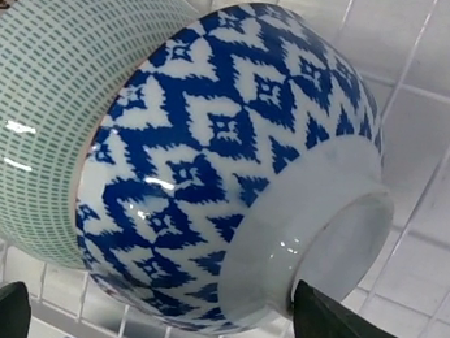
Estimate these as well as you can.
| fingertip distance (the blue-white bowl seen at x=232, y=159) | 46 millimeters. |
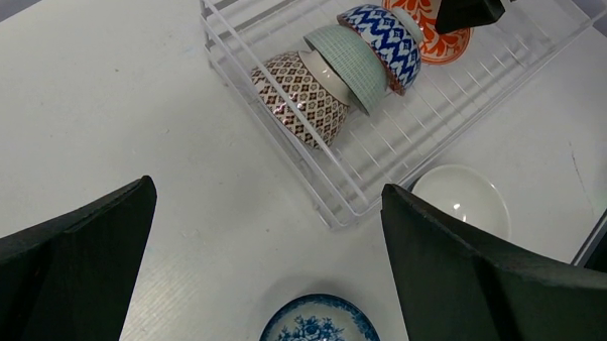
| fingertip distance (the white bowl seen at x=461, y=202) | 376 millimeters. |
